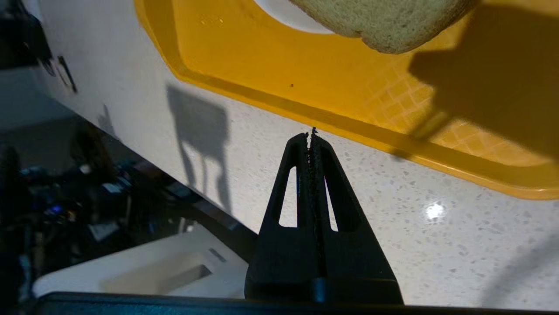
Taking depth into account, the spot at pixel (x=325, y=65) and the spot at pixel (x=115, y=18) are 37.3 cm apart.
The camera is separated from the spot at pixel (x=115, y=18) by 41.9 cm.
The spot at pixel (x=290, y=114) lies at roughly 23.7 cm from the camera.
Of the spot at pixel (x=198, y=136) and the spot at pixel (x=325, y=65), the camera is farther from the spot at pixel (x=198, y=136).
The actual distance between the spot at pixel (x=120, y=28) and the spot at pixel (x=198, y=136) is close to 21.5 cm.
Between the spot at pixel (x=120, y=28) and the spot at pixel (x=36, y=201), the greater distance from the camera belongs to the spot at pixel (x=36, y=201).
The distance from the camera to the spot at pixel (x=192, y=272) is 44.6 cm.
